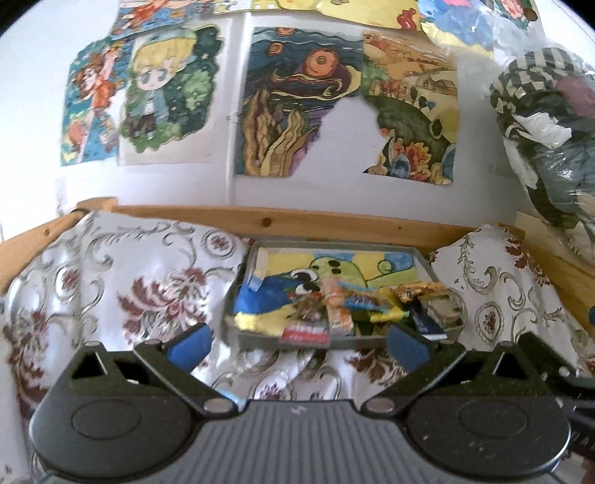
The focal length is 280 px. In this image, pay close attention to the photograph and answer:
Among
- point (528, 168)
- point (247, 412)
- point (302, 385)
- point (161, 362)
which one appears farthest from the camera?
point (528, 168)

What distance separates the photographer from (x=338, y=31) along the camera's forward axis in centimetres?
47.2

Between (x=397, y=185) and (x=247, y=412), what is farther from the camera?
(x=397, y=185)

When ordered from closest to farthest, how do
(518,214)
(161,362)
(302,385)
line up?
(161,362)
(302,385)
(518,214)

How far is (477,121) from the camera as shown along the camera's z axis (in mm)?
541

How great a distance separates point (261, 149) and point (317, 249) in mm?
250

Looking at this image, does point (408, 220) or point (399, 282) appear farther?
point (408, 220)

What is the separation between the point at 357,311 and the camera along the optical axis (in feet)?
1.30

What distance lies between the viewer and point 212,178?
58.0 cm

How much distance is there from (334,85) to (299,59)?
100 mm

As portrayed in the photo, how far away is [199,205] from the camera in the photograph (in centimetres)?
59.7

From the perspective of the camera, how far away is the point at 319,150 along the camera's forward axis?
1.877 ft

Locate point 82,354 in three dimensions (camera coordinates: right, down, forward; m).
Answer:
(-0.075, 0.033, 0.069)

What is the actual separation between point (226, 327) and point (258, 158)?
0.37 metres

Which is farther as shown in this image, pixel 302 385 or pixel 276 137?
pixel 276 137

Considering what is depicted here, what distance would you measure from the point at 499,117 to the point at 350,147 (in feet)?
1.15

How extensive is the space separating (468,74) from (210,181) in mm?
713

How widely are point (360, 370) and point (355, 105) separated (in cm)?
52.8

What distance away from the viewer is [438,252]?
20.84 inches

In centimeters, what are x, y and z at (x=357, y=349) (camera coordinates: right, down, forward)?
(8.3, 13.2, 37.9)

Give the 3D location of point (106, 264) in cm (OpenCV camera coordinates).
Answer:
(-29.3, 0.9, 34.2)

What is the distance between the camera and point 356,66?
50.5 centimetres

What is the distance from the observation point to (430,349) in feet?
0.31
